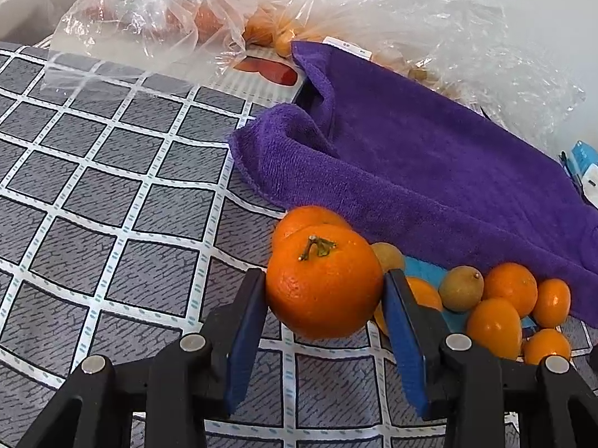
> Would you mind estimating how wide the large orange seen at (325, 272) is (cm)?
The large orange seen at (325, 272): about 3.7cm.
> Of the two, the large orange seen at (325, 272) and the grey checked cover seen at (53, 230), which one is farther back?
Looks like the grey checked cover.
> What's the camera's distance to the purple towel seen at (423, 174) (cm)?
It's about 27.0cm away.
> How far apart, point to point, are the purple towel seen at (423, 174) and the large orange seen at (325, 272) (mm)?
The distance is about 191mm.
